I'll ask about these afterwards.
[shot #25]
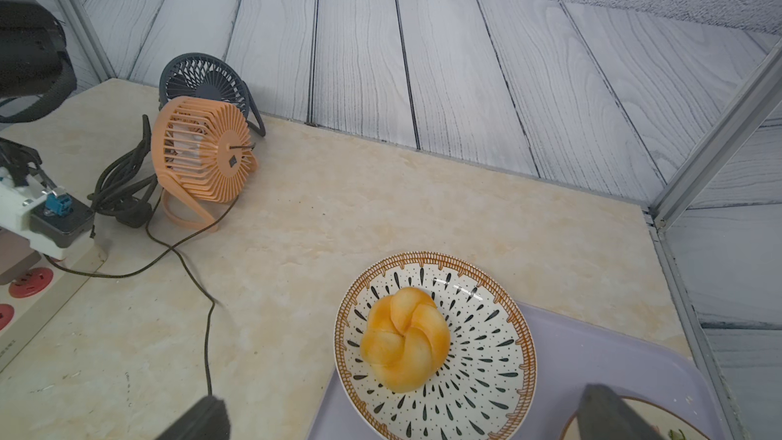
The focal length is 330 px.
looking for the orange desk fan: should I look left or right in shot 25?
Left
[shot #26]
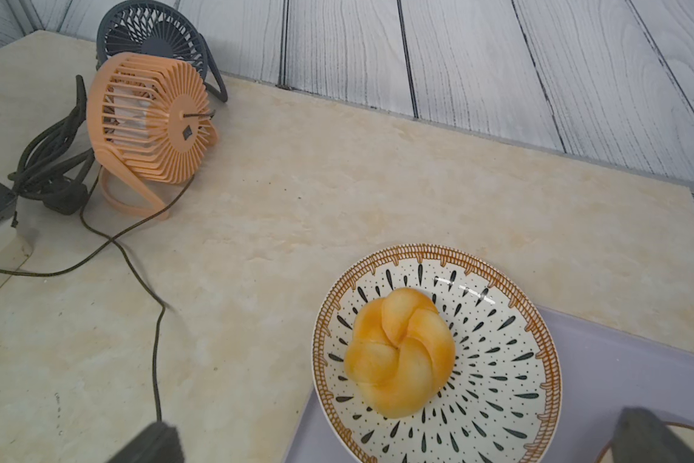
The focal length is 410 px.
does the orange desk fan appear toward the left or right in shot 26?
Left
